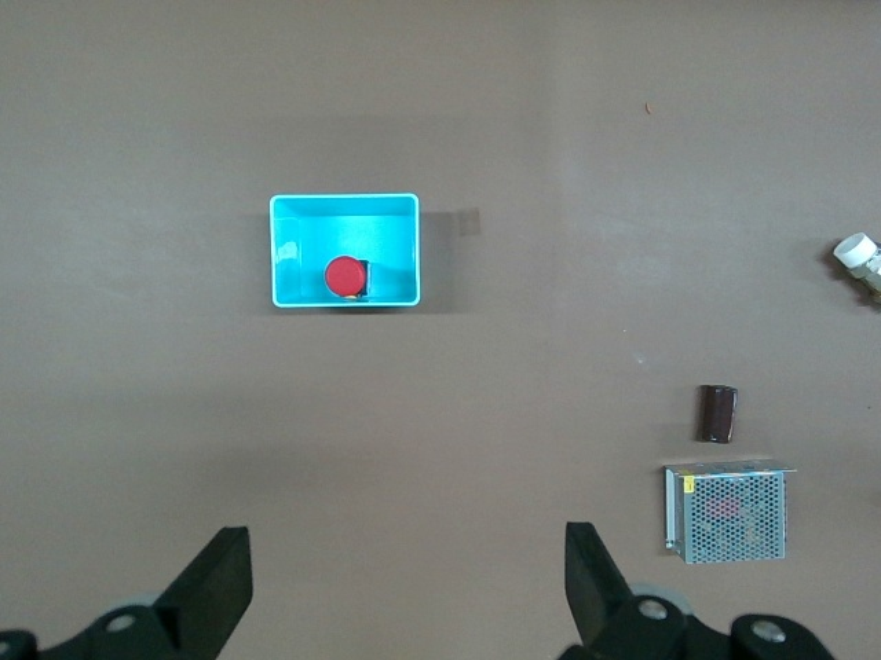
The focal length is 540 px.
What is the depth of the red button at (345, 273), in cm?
52.6
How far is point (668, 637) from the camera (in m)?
0.10
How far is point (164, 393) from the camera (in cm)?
60.4
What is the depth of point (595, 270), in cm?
59.3
